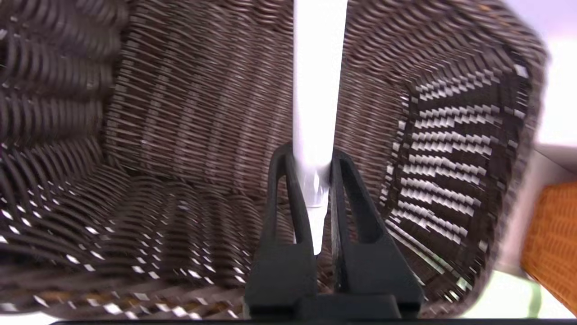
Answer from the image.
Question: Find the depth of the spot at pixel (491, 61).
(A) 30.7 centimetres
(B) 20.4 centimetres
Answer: (B)

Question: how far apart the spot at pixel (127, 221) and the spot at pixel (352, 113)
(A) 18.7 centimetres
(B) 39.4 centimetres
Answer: (A)

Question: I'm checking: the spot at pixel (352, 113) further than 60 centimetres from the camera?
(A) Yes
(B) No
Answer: (B)

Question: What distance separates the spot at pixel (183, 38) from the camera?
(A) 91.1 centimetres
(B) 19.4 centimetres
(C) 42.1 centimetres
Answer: (B)

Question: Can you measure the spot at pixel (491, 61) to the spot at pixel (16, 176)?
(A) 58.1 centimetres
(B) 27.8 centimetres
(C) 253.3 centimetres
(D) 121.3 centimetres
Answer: (B)

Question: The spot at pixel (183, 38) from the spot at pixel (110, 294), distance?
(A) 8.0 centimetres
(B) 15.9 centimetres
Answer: (B)

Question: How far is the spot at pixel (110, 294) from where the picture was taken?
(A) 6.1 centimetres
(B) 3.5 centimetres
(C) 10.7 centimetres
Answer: (C)

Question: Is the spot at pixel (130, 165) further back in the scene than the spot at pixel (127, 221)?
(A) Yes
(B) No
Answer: (A)

